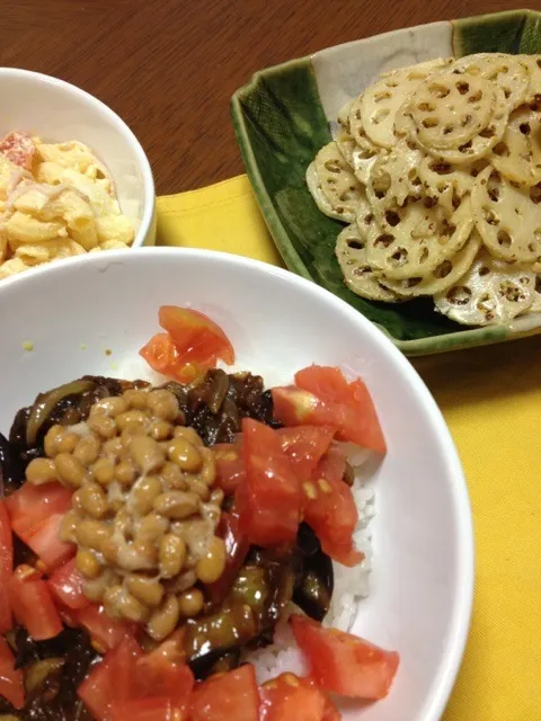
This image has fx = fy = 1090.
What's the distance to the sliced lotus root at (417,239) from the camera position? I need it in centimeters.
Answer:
43.3 cm.
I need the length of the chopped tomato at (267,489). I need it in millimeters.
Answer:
34 mm.
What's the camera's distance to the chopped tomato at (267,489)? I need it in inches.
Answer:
11.7 in.
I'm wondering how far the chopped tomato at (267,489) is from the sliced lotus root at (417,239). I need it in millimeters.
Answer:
171 mm.
